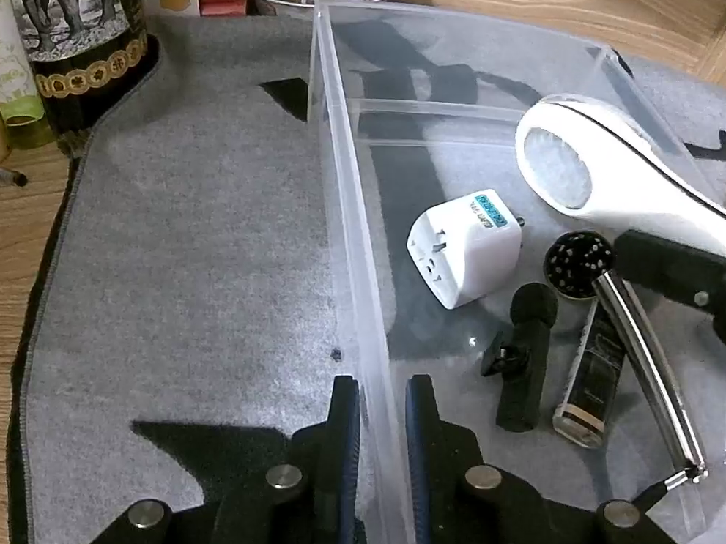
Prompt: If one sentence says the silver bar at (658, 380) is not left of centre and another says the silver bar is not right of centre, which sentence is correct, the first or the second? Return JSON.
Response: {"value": "the first"}

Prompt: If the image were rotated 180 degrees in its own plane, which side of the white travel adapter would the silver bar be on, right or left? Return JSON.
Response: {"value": "left"}

